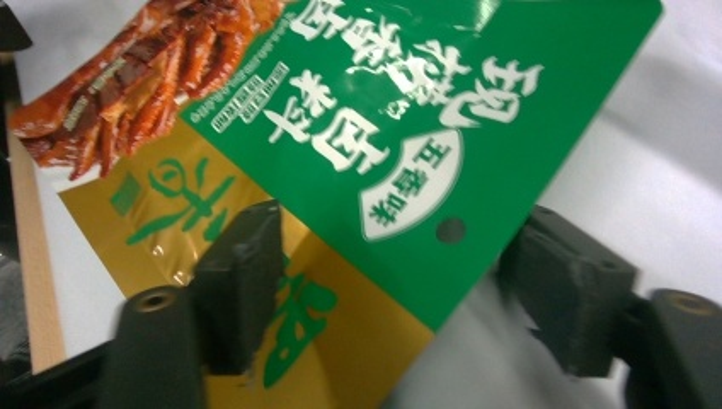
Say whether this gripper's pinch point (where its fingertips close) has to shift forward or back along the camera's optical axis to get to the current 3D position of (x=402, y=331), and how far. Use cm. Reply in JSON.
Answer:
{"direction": "back", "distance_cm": 2.8}

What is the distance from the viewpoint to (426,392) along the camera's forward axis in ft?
0.32

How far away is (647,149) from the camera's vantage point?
110 mm

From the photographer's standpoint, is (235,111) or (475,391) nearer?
(475,391)

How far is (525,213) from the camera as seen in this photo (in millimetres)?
83

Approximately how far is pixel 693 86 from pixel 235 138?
15.3 cm

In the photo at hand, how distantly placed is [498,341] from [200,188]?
0.11 meters

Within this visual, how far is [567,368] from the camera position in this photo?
0.229 feet

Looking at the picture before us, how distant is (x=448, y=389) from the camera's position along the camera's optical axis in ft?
0.32

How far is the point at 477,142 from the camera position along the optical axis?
0.10m

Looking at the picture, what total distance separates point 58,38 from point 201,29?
12.7 centimetres

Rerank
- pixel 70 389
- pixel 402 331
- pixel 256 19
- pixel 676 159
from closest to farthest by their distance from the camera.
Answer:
pixel 70 389, pixel 402 331, pixel 676 159, pixel 256 19

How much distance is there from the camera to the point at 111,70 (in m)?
0.17

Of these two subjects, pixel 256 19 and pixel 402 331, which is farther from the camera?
pixel 256 19

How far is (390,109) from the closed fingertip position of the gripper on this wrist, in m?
0.04

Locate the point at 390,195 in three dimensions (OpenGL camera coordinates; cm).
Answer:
(0.9, 0.3, -10.7)

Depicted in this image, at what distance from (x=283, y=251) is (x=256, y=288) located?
3.6 centimetres

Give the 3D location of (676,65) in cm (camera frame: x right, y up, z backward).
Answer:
(10.3, 4.6, -12.0)

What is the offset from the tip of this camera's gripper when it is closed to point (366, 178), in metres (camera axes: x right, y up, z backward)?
(-0.007, 0.017, -0.001)

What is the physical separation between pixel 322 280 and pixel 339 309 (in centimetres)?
1.1

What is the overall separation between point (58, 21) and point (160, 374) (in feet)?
0.93

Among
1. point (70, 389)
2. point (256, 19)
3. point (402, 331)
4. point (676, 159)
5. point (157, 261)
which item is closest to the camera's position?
point (70, 389)

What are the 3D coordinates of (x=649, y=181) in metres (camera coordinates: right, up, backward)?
(0.084, 0.007, -0.106)

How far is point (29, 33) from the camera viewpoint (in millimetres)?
234

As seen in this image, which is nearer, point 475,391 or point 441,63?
point 475,391

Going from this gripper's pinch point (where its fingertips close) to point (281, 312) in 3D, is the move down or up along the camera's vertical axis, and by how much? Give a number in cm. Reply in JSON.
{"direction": "down", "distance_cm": 2.2}

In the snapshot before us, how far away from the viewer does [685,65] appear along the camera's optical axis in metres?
0.12
